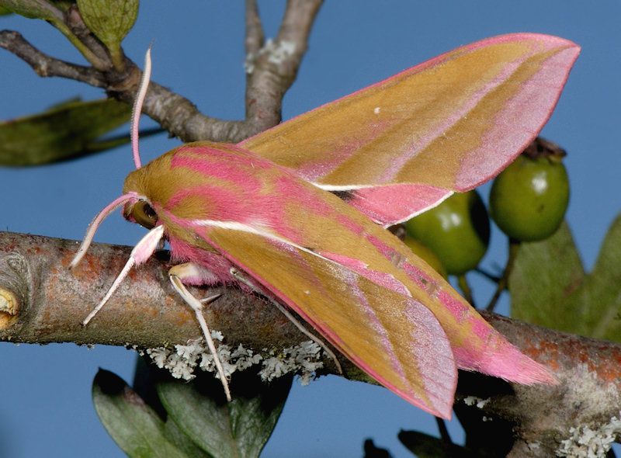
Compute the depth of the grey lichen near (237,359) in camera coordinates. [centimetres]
8.5cm

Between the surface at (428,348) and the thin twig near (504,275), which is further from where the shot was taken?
The thin twig near (504,275)

